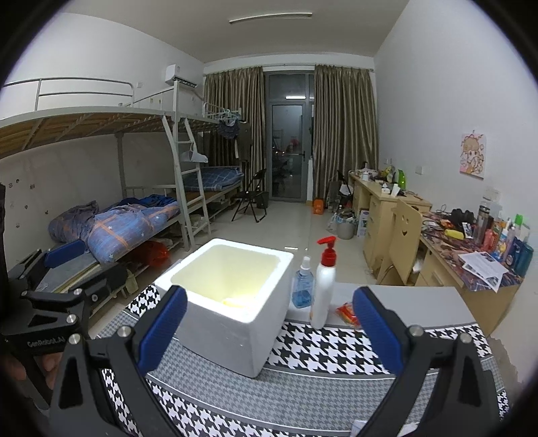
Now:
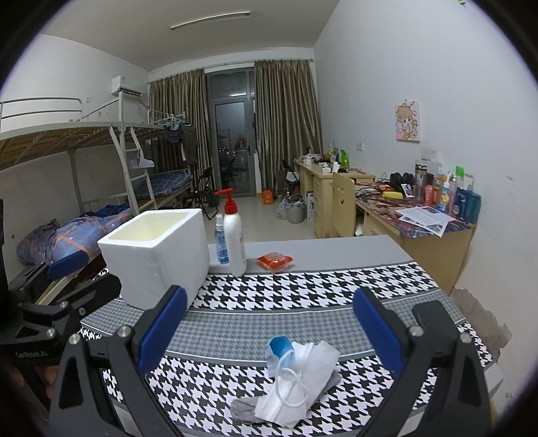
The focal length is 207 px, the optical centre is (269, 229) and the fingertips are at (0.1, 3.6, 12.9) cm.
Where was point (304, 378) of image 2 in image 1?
out of view
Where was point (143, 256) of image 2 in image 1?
[228, 326]
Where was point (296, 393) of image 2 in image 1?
out of view
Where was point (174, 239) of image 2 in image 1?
[267, 305]
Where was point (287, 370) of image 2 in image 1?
out of view
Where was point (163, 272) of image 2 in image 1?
[252, 345]
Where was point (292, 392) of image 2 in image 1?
out of view
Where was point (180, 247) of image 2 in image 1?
[270, 310]
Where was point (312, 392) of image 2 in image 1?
out of view
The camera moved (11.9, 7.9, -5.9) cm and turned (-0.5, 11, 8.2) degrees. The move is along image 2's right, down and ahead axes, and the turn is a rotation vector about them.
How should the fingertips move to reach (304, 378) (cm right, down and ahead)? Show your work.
In image 1: out of view, so can't triangulate
Estimated depth ≈ 18.1 cm
Right of the camera ≈ 3.9 cm
Down from the camera ≈ 16.5 cm
From the fingertips = (right, down, depth) − fingertips = (3.9, 16.5, 18.1) − (0.1, 3.6, 12.9) = (3.8, 12.9, 5.2) cm
Between the fingers? no
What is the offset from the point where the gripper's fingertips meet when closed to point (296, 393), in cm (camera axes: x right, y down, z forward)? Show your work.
In image 1: out of view, so can't triangulate
Estimated depth ≈ 16.5 cm
Right of the camera ≈ 2.8 cm
Down from the camera ≈ 17.3 cm
From the fingertips = (right, down, depth) − fingertips = (2.8, 17.3, 16.5) − (0.1, 3.6, 12.9) = (2.7, 13.7, 3.6) cm
Between the fingers? no
